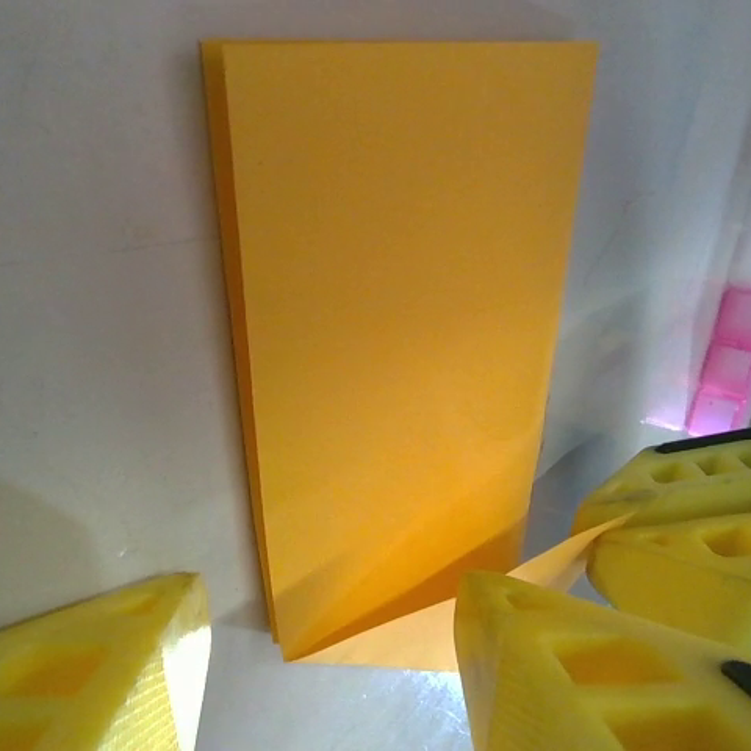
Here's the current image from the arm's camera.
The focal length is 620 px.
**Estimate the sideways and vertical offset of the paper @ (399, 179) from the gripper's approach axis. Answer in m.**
It's 0.011 m right and 0.057 m up.

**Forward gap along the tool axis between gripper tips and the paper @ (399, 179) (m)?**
Approximately 0.036 m.

